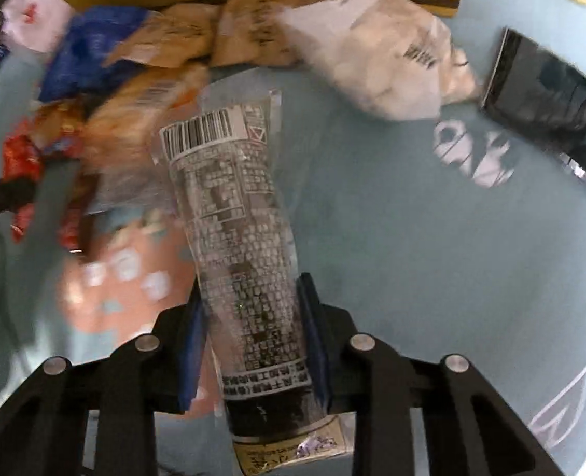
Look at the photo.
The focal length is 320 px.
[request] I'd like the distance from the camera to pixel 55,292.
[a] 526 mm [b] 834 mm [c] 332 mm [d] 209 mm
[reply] [d] 209 mm
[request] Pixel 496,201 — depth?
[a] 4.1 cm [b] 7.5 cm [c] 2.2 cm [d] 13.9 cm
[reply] [d] 13.9 cm
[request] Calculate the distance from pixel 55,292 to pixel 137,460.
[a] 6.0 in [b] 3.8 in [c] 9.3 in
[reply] [c] 9.3 in
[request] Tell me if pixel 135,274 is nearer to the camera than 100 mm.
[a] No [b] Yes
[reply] [a] No
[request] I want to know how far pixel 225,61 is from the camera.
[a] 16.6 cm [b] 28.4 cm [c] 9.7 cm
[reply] [a] 16.6 cm
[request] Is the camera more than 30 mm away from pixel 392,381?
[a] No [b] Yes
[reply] [b] Yes
